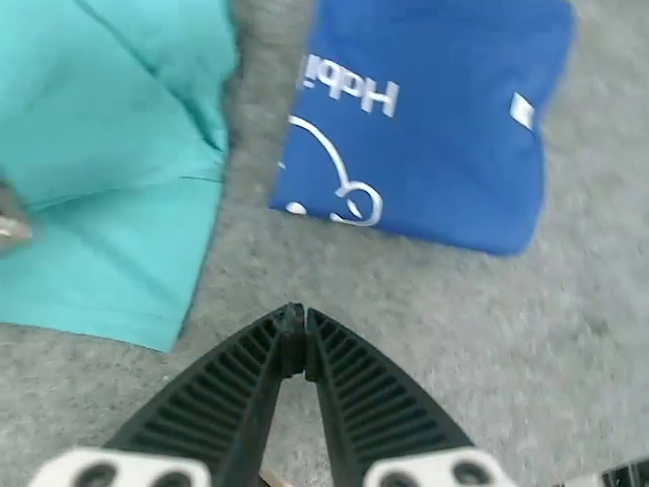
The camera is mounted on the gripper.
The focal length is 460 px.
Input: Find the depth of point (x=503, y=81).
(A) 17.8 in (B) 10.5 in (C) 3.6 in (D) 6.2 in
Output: B
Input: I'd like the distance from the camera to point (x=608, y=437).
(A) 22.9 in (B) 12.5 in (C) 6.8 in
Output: B
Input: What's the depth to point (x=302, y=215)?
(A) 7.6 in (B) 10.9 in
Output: B
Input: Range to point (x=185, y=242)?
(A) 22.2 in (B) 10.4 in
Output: B
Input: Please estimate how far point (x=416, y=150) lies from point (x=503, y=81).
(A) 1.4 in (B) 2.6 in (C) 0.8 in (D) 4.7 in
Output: B
